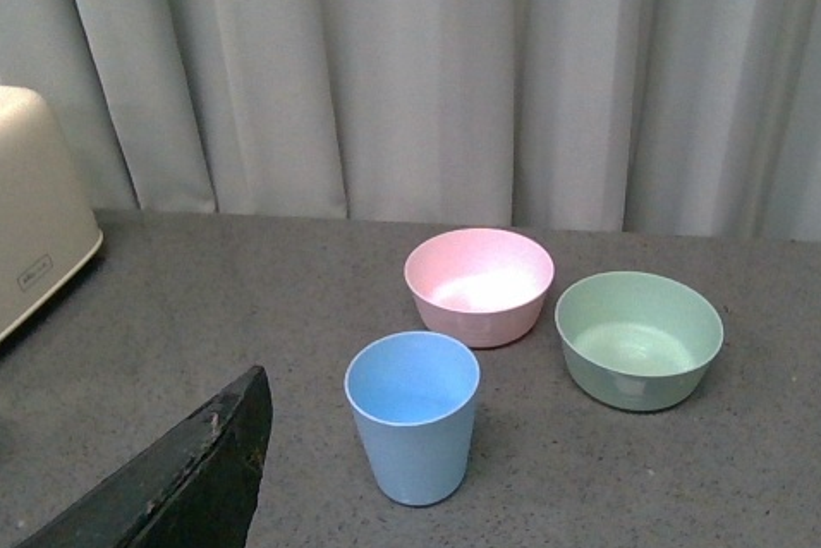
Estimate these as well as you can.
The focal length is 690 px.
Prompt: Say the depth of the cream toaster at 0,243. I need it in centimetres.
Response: 52.5 cm

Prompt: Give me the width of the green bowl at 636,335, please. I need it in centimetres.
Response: 11.5 cm

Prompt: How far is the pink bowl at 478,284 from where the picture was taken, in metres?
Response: 0.600 m

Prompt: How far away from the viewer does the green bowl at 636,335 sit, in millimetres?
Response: 537 mm

